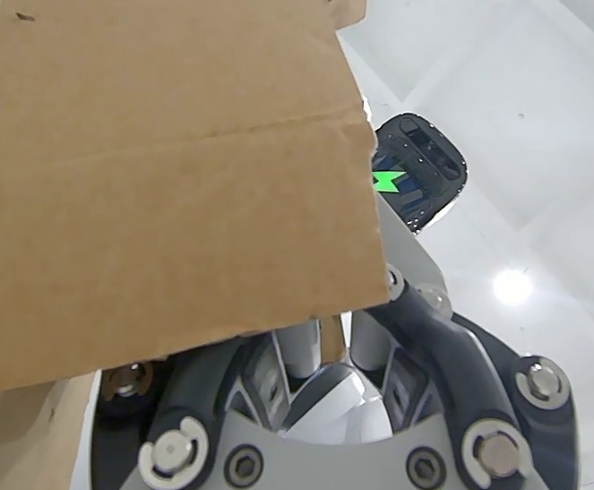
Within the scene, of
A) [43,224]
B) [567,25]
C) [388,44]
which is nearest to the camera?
[43,224]

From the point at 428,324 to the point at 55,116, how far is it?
0.077 metres

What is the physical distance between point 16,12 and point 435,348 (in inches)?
4.27

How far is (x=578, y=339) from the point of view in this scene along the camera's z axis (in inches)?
187.86

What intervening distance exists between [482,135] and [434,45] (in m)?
1.186

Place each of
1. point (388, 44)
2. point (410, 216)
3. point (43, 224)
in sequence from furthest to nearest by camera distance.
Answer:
point (388, 44)
point (410, 216)
point (43, 224)

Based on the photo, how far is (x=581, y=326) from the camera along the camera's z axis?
469.3 cm

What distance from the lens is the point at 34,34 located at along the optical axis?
0.083 m

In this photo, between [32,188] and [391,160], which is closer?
[32,188]

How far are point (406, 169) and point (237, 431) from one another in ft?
1.831

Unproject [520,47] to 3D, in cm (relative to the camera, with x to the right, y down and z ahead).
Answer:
(238.9, -206.9, 409.8)

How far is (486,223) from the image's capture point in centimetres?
489.8

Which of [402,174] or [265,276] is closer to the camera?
[265,276]

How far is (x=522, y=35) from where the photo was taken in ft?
13.241

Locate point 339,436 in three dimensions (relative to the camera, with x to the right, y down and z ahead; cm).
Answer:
(4.1, 18.2, 44.3)

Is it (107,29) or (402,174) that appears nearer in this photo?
(107,29)

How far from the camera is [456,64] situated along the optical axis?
14.750 feet

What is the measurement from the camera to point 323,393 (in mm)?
443

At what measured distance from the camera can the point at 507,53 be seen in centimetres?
418.2

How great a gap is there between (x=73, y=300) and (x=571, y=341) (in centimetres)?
581.6

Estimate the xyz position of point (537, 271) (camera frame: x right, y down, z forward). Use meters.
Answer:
(2.737, 0.327, 4.780)

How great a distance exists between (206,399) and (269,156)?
0.130 ft

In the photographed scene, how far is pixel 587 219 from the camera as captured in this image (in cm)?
433.2
